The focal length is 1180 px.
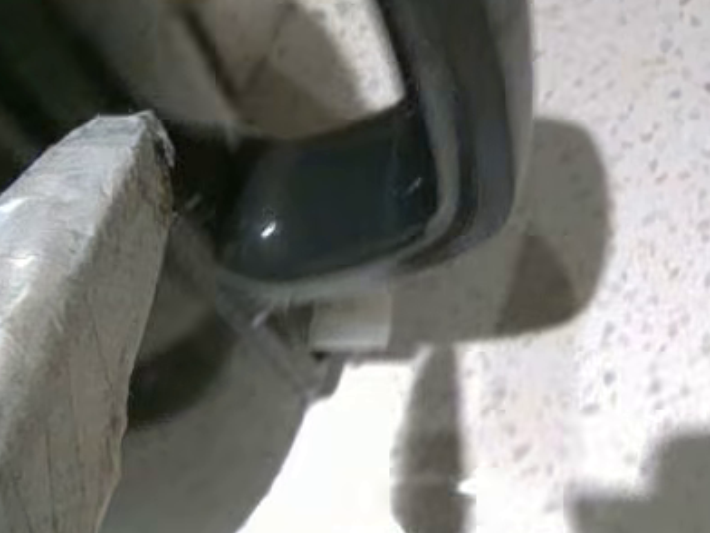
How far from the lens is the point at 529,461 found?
27.7 centimetres

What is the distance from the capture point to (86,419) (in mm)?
106

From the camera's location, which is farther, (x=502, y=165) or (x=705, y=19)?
(x=705, y=19)

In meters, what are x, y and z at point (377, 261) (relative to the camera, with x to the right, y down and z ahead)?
(0.004, -0.001, 0.201)

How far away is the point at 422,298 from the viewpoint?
0.296 metres

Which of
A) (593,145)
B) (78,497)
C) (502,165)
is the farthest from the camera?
(593,145)

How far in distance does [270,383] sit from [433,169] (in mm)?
95

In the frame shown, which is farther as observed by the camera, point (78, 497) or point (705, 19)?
point (705, 19)

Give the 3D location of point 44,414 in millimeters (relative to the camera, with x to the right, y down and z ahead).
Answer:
(-24, 12, 97)

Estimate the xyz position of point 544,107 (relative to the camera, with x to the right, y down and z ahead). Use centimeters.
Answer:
(5.1, -4.3, 31.1)

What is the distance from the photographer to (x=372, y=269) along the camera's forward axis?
0.204 metres

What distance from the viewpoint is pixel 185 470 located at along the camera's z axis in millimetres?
247

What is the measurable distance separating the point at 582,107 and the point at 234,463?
130mm

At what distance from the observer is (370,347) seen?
273 mm

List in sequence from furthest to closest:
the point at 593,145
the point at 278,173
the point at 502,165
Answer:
1. the point at 593,145
2. the point at 278,173
3. the point at 502,165

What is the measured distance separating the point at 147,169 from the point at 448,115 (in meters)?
0.051

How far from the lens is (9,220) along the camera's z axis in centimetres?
10.9

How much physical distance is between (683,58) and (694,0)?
1.9 cm

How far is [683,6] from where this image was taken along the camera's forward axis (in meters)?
0.316

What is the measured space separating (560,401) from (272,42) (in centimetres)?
13.0

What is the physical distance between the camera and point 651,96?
30.7 centimetres

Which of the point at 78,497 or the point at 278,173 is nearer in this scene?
the point at 78,497
